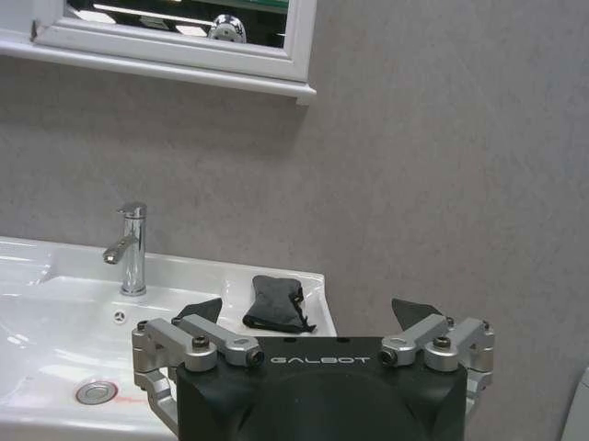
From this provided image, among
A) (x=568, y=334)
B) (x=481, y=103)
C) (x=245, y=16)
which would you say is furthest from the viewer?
(x=568, y=334)

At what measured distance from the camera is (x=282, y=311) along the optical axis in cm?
71.1

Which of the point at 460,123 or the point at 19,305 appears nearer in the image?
the point at 19,305

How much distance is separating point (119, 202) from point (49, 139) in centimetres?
19.3

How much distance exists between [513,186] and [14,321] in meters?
1.092

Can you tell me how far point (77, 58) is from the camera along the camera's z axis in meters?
0.622

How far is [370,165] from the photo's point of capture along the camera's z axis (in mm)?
806

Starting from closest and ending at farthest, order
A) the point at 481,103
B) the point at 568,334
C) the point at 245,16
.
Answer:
the point at 245,16, the point at 481,103, the point at 568,334

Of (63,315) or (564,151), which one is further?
(564,151)

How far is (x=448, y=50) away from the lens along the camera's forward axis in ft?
2.487

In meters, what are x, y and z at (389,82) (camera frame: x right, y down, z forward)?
(0.218, -0.299, 0.768)

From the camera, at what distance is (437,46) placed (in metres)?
0.755

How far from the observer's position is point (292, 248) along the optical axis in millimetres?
834

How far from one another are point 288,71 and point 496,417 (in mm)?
1017

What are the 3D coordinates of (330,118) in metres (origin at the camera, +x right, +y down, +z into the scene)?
(0.093, -0.222, 0.779)

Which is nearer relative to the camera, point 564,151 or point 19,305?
point 19,305

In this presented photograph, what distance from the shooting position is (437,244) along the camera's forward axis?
85.1cm

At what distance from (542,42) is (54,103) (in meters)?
1.038

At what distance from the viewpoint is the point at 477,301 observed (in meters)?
0.884

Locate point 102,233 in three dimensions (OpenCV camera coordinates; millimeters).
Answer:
(-413, 27, 804)

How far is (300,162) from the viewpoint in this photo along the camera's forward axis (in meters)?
0.796

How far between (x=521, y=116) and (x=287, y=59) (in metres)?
0.545

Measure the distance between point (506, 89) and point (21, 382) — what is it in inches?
44.04
